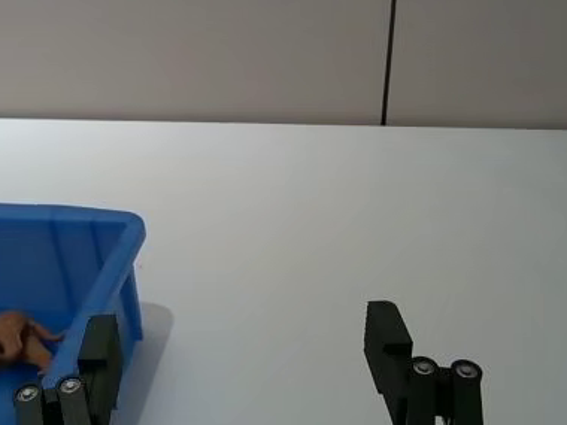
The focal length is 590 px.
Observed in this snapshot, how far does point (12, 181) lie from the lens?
0.473 m

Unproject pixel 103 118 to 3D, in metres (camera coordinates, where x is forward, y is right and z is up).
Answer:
(0.574, -0.181, 0.095)

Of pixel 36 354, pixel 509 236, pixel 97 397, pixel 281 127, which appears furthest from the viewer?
pixel 281 127

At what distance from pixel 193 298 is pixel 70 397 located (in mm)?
221

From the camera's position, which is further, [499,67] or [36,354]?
[499,67]

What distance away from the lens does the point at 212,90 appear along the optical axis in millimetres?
549

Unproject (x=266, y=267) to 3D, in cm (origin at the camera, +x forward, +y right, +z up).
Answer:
(38.9, -1.2, -3.6)

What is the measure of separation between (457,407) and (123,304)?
199mm

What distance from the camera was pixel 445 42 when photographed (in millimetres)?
507

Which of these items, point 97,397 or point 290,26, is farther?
point 290,26

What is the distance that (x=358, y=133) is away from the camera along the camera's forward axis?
1.761ft

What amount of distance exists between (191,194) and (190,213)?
0.025 metres

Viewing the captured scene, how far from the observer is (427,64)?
0.519m

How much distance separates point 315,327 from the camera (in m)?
0.349

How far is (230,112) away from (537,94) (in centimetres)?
27.4

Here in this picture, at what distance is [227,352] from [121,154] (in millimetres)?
247

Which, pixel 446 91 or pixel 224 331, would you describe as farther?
pixel 446 91

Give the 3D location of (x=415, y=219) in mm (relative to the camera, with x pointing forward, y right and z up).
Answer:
(431, 93, -5)

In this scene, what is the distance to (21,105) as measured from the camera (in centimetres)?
57.1

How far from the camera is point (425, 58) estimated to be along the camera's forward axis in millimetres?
517

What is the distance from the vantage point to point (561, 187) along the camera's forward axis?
463 mm

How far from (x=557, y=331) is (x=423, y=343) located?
0.250ft

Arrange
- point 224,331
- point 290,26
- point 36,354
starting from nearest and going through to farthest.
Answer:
point 36,354, point 224,331, point 290,26
